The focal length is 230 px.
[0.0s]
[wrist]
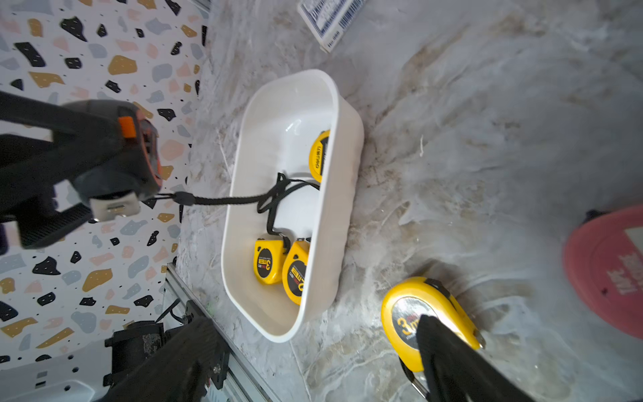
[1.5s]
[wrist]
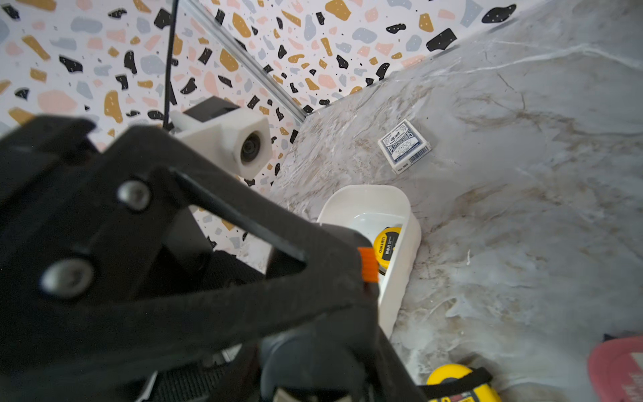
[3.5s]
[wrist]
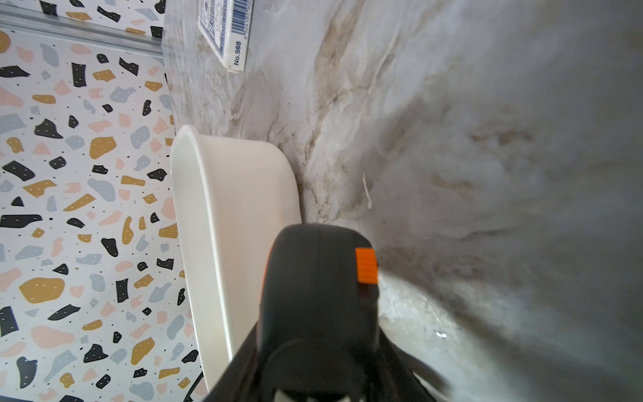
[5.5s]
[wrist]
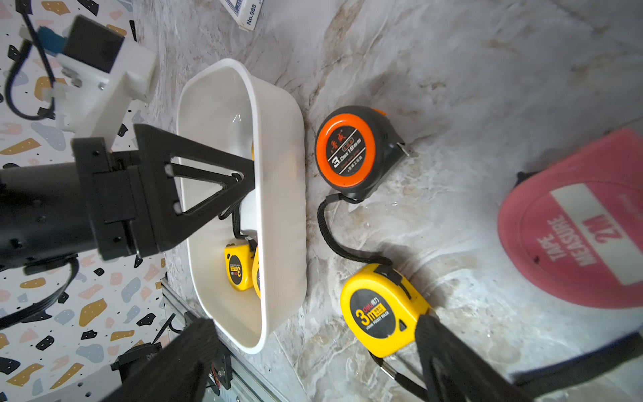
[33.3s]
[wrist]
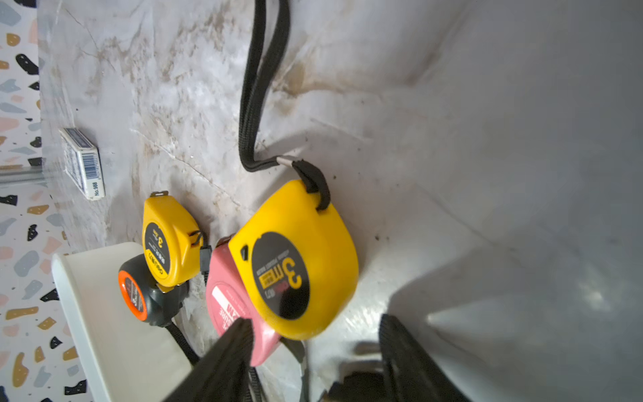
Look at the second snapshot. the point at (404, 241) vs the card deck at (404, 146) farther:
The card deck at (404, 146)
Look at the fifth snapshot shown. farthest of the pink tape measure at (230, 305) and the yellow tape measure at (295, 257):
The pink tape measure
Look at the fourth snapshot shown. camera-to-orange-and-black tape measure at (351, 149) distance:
145mm
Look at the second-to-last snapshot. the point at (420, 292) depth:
162mm
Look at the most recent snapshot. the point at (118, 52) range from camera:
198mm
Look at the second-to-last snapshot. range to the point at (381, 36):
159mm
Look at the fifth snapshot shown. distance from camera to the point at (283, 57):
101mm
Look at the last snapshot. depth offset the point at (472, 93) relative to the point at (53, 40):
-242mm
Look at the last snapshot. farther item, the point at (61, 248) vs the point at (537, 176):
The point at (61, 248)
